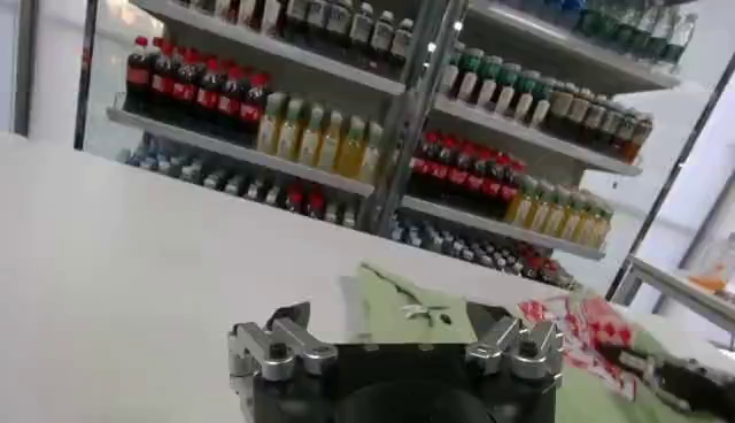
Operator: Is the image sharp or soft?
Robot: Somewhat soft and blurry
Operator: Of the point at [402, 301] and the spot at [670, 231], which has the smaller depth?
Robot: the point at [402, 301]
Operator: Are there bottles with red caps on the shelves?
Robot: Yes, several of them
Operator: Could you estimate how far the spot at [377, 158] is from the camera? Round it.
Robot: approximately 1.33 m
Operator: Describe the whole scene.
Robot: A black and silver gripper is over a white surface, with a light green item just beyond it and red-and-white and green material to the right. Behind the surface, tilted in view, are shelves lined with rows of bottled drinks in several colors. Another dark gripper-like device is at the lower right.
